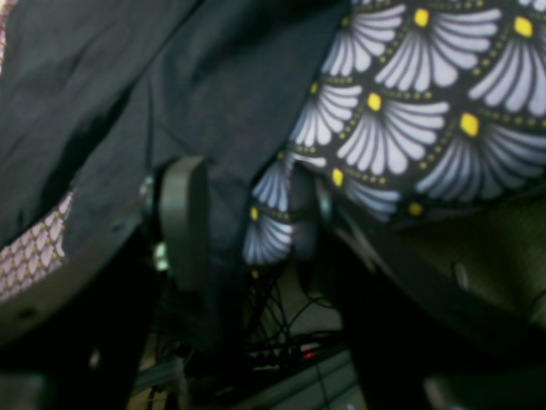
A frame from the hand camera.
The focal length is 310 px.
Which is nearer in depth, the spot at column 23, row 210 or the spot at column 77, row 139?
The spot at column 77, row 139.

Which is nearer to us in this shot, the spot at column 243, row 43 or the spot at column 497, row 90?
The spot at column 497, row 90.

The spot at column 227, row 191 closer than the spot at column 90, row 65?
Yes.

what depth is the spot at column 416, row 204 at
9.8 cm.

